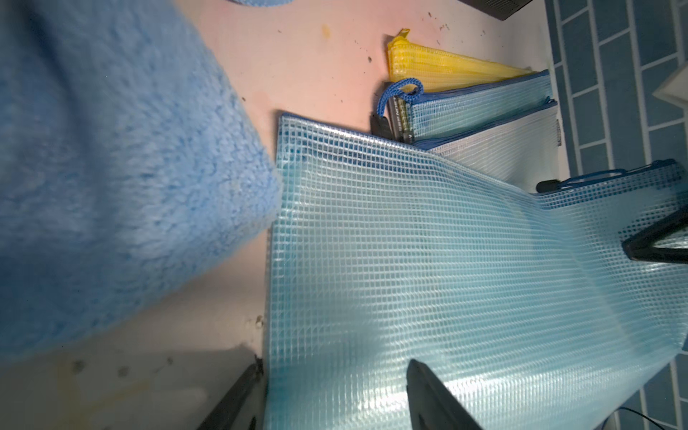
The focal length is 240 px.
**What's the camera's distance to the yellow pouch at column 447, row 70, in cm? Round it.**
19 centimetres

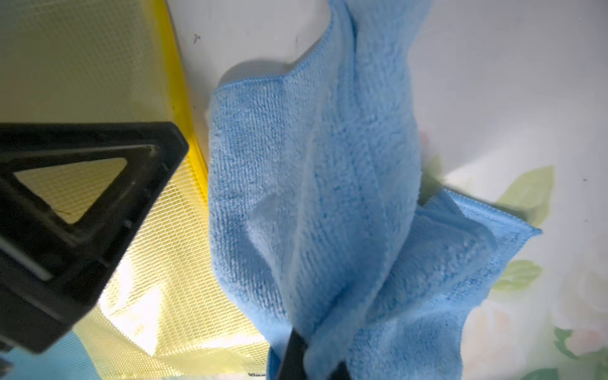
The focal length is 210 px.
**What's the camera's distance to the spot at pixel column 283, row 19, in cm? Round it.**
12 centimetres

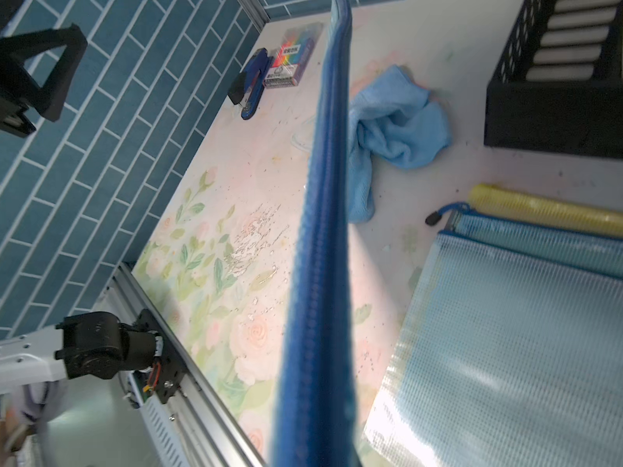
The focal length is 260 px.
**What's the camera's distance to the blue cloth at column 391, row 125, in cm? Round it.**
37 centimetres

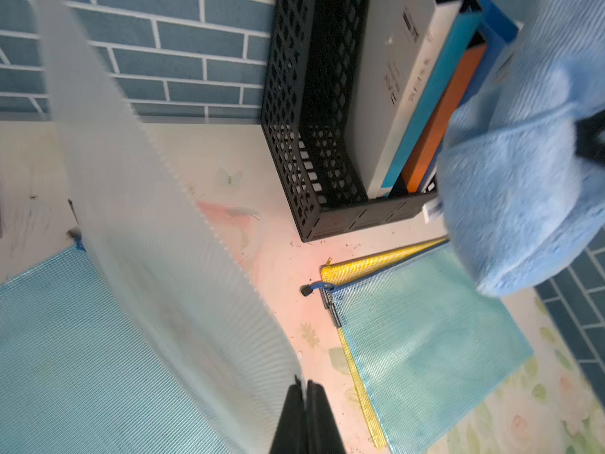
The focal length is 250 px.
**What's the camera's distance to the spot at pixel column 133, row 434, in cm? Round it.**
26 centimetres

